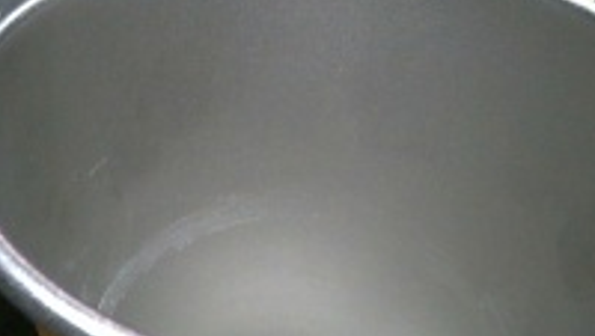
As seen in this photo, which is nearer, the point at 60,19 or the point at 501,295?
the point at 60,19

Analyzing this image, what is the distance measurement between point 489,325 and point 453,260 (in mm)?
11

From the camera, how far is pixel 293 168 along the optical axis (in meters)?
0.110

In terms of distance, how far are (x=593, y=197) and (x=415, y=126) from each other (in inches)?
1.12

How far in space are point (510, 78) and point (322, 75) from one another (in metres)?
0.027

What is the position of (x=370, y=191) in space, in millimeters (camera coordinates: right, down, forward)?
(12, 4, 110)

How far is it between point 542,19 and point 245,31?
0.131ft

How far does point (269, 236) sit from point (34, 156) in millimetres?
55

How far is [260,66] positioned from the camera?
9.8 centimetres

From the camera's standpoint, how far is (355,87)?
101mm

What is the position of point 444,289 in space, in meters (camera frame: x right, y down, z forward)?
(0.024, 0.020, 0.108)

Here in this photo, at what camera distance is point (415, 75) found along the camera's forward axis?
97 mm

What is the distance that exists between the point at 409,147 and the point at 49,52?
0.183 ft

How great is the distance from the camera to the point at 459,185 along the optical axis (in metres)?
0.100

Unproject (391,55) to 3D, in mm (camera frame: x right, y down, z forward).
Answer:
(14, -17, 96)

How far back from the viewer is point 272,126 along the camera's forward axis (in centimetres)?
10.4

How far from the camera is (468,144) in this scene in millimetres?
97

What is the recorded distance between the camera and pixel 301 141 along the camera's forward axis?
0.349ft

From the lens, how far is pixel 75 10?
0.076 m
